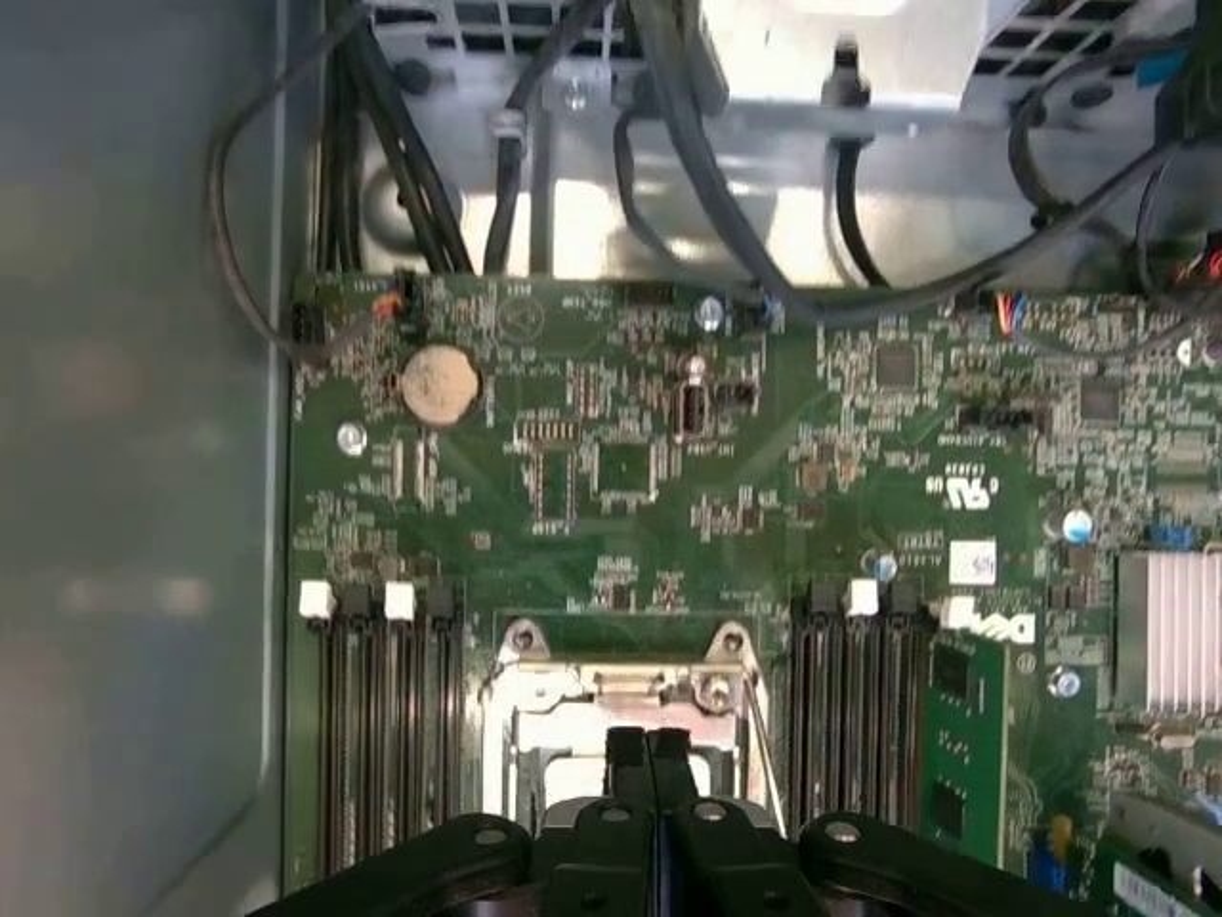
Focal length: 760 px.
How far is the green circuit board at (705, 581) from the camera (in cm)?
20.7
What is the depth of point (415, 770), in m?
0.198
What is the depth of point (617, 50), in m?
0.204
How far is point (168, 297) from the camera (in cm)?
14.3
